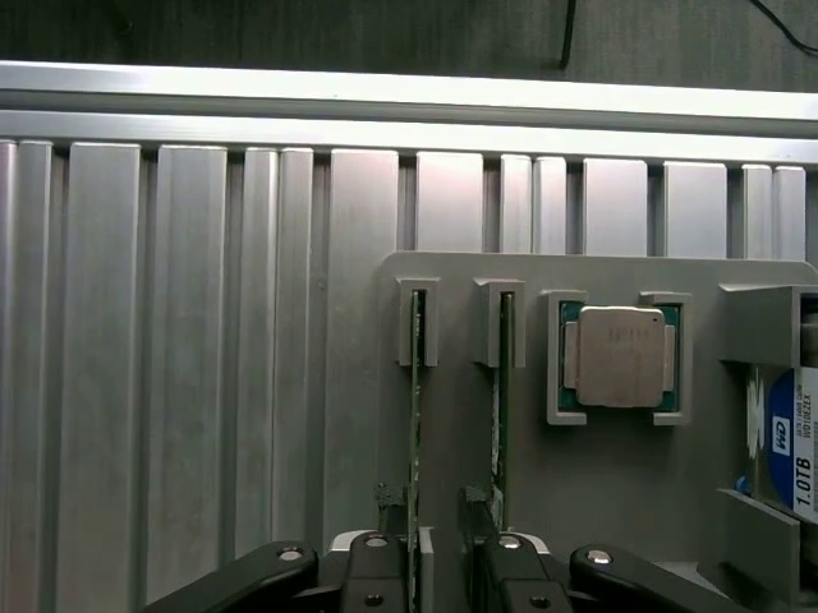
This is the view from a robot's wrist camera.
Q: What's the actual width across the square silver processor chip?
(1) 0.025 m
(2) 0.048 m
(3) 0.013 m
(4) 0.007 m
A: 2
